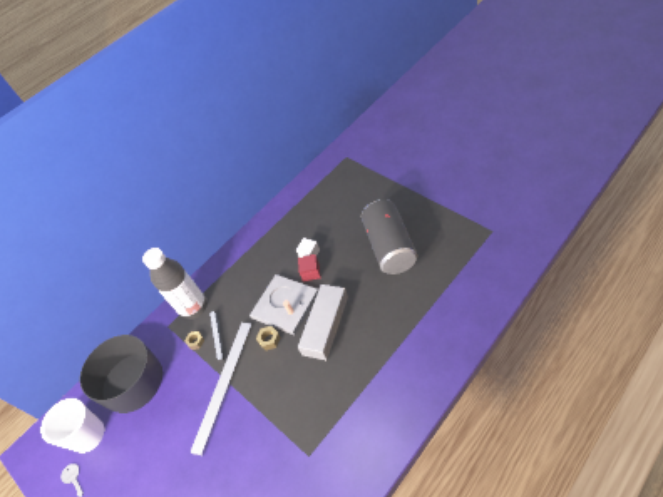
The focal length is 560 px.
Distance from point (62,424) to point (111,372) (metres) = 0.104
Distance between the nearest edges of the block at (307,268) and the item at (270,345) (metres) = 0.101
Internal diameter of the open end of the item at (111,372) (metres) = 0.105
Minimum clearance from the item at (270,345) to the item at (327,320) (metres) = 0.047
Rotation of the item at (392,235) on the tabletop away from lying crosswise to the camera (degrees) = 76
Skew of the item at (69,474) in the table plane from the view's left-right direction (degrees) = 34
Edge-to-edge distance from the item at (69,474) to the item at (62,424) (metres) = 0.017
